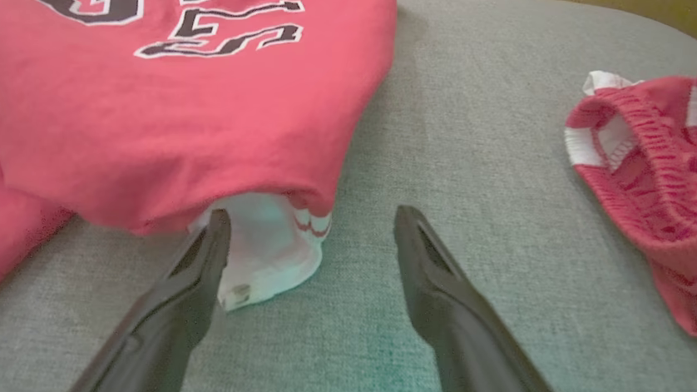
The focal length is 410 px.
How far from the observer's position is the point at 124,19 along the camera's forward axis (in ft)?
0.575

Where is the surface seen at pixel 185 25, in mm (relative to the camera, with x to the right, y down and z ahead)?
(-77, -80, 183)

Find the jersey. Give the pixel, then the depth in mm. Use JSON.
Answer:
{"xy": [172, 80], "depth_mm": 128}

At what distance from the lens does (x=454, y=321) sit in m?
0.077

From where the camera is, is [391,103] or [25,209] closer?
[25,209]

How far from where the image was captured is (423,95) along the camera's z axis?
0.222 metres

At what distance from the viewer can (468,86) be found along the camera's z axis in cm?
23.4

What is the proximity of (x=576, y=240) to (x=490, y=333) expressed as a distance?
118 millimetres

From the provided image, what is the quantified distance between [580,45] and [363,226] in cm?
23.5

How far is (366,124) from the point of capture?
7.85 inches

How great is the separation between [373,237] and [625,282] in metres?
0.095

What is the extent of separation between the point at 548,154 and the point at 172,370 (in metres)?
0.189

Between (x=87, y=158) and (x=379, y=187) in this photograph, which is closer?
(x=87, y=158)

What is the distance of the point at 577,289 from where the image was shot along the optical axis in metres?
0.158

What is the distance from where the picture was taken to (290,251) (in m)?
0.139

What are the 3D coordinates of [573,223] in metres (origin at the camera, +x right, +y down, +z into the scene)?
(0.092, 0.011, 0.177)

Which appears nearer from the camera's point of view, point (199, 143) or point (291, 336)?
point (199, 143)

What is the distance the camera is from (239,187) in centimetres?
10.1
